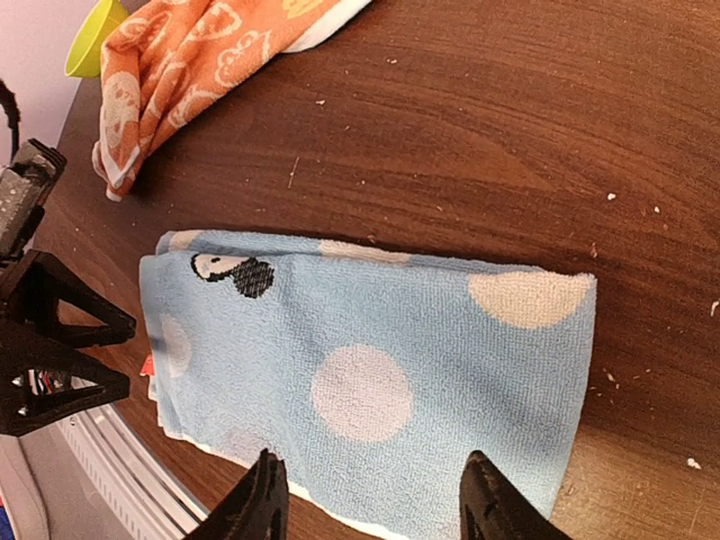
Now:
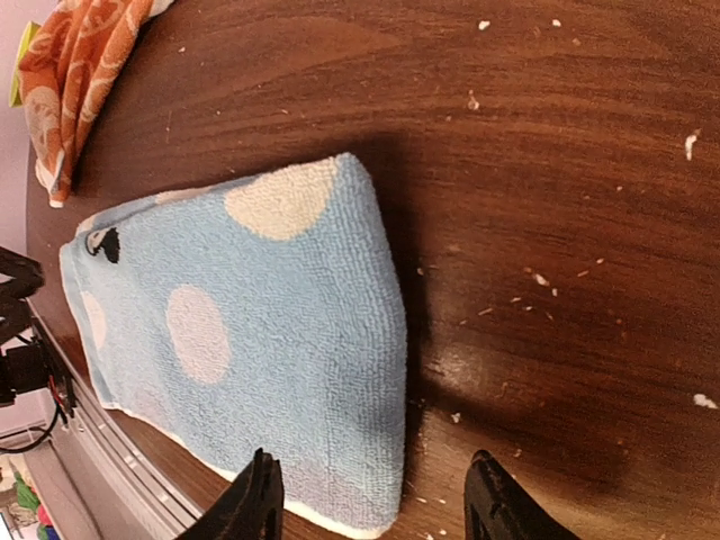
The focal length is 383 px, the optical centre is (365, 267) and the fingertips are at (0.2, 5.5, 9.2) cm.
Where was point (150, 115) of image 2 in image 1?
[266, 151]
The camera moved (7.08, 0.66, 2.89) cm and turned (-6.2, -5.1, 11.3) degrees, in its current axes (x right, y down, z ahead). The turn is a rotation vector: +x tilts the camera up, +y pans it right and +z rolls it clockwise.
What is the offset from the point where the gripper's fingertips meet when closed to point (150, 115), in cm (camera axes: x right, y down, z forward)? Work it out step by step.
Same point in image 1: (266, 151)
Lens distortion: too large to triangulate
Depth ≈ 18.7 cm
Right of the camera ≈ -12.6 cm
Down from the camera ≈ -8.9 cm
Offset = (right, down, depth) − fingertips = (-12.6, -8.9, 18.7) − (0.2, 5.5, 9.2) = (-12.8, -14.4, 9.5) cm
Between the fingers? no
